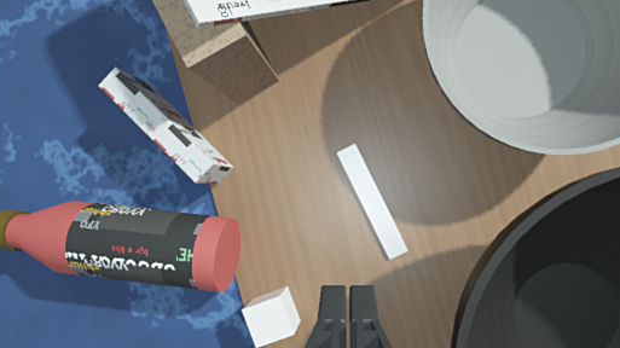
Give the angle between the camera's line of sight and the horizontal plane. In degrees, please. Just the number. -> 82
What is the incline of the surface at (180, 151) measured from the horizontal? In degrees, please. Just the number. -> 0
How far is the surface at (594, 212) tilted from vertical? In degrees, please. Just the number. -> 38
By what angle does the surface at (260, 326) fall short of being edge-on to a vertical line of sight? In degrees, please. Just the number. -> 90
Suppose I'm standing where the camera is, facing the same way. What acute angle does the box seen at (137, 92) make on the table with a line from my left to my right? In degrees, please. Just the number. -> 45
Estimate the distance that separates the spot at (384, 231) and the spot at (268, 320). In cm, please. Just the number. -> 10.9
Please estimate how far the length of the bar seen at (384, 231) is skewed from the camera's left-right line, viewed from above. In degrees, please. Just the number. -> 64
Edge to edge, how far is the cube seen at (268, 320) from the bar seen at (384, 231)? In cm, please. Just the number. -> 8.3
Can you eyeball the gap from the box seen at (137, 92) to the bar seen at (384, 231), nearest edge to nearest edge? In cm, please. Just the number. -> 8.3
